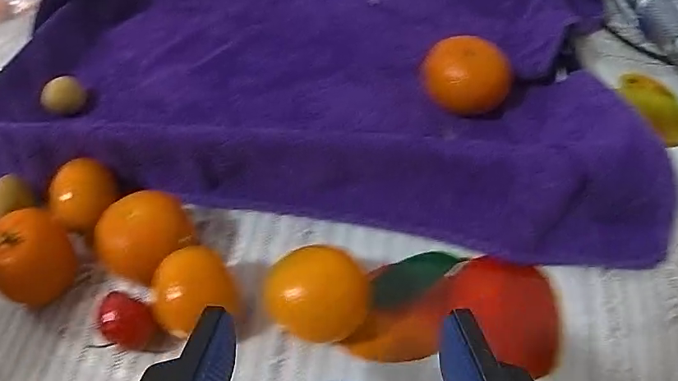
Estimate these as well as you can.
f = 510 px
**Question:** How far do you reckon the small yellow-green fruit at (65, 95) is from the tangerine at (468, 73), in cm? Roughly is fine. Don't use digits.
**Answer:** Twenty-two centimetres.

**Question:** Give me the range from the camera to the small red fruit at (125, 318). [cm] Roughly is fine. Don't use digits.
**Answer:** Sixteen centimetres.

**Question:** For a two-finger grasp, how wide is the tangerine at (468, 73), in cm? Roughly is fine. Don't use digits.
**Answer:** Four centimetres.

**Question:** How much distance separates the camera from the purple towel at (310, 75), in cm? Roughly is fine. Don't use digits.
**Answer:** Twenty-seven centimetres.

